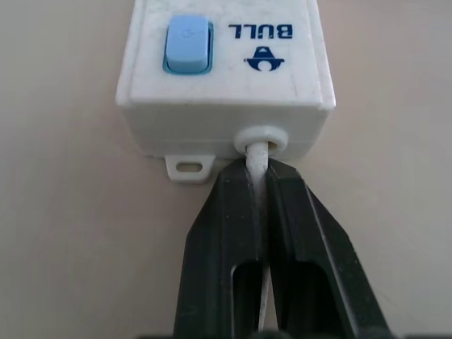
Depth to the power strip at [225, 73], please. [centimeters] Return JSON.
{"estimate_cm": 8.6}
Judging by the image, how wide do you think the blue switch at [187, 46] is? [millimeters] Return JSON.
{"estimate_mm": 12}
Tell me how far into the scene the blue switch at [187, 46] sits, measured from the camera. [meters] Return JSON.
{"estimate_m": 0.085}
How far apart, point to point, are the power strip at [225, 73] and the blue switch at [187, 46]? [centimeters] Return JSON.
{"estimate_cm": 1.2}
